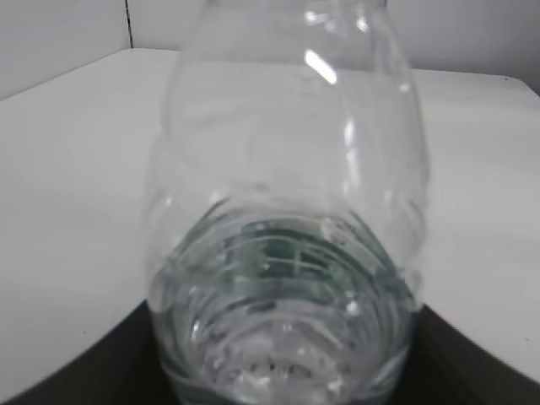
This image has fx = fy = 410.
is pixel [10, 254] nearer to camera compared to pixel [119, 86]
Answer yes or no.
yes

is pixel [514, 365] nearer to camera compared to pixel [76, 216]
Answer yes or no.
yes

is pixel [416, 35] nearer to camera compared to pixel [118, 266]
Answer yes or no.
no

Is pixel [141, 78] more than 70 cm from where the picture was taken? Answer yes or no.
no

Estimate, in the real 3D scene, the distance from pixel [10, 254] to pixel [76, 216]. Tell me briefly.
The real-world distance between pixel [10, 254] and pixel [76, 216] is approximately 4.5 cm.

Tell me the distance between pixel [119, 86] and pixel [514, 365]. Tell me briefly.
Going straight from pixel [119, 86] to pixel [514, 365] covers 46.8 cm.

